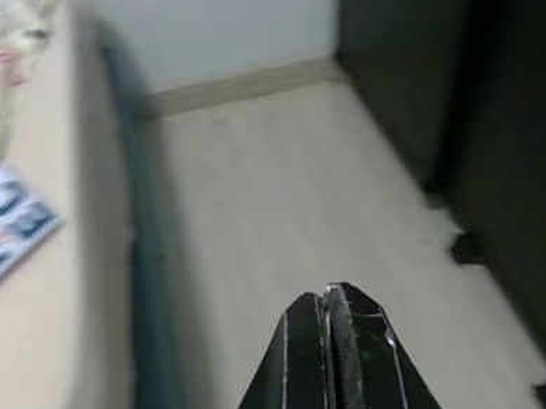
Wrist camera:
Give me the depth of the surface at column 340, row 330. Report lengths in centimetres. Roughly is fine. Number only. 9
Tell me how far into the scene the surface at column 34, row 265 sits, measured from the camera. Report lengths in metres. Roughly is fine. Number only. 0.59
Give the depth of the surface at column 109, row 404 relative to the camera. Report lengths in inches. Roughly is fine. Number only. 21
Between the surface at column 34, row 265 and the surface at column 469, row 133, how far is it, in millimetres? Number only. 655
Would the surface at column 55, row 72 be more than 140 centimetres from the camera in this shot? No
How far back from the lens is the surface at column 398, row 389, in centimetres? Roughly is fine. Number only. 7
